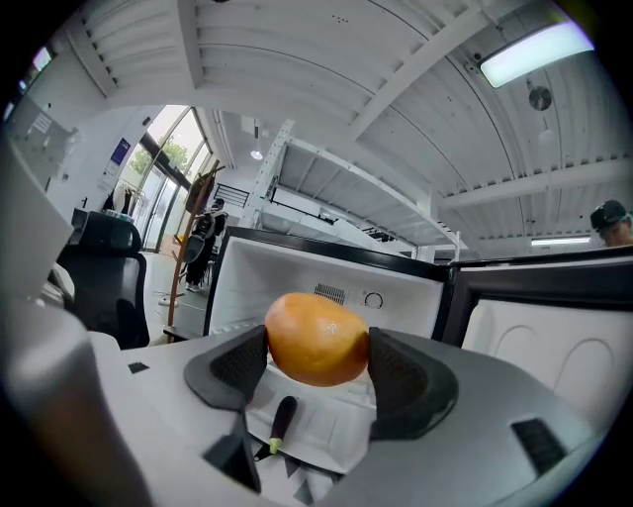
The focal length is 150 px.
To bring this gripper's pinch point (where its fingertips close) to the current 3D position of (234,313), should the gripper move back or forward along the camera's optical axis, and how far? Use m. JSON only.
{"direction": "forward", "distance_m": 0.210}

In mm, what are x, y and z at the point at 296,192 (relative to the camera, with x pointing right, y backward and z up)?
(-187, -1291, 544)

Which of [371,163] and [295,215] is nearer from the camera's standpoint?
[295,215]

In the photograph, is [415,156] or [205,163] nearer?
[415,156]

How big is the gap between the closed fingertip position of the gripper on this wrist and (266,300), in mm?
352

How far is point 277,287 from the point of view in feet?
1.472

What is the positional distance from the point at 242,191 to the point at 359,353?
23.586 feet

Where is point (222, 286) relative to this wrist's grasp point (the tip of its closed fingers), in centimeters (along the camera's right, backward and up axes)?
(-19.1, -17.2, -1.7)

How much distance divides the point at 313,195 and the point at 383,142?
1209mm

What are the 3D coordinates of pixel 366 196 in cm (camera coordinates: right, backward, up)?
(37.5, -106.8, 42.8)

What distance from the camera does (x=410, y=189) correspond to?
1.806 meters

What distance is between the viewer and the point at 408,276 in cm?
17.9

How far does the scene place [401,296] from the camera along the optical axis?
302mm

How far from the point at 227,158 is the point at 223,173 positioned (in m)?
0.731

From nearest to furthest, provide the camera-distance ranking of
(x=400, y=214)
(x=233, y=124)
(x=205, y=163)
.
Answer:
(x=400, y=214) < (x=233, y=124) < (x=205, y=163)

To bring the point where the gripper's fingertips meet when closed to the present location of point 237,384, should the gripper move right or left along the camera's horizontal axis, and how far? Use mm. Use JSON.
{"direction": "left", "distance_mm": 31}

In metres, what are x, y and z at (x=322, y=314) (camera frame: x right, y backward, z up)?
(0.004, -0.087, -0.037)

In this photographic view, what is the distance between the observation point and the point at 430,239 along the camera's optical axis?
1.412 meters

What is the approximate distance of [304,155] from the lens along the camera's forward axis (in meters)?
0.804

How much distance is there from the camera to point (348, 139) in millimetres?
1438

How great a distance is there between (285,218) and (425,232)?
1378 mm

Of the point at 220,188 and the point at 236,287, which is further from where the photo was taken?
the point at 220,188

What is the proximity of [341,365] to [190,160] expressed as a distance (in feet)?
21.111

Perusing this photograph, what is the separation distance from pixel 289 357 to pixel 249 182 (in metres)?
7.288

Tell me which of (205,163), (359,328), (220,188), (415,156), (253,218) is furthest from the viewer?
(220,188)

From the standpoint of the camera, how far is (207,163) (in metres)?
4.722

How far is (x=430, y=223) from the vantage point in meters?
1.099
